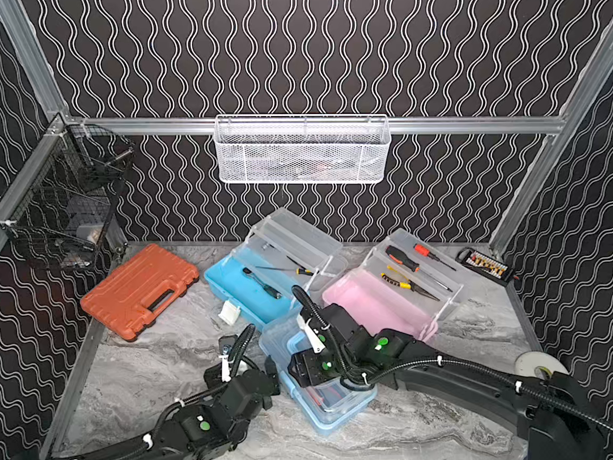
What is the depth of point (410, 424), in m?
0.882
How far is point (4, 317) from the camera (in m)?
0.760
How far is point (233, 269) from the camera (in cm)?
112.0
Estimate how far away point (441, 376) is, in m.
0.525
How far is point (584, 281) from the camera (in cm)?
89.2
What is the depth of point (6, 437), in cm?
77.0
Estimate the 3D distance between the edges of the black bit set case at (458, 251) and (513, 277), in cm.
16.4
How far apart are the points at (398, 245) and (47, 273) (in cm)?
86.0
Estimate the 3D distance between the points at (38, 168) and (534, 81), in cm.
109.3
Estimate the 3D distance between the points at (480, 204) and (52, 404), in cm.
124.9
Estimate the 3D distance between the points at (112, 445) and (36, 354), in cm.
48.1
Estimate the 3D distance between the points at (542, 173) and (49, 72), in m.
1.205
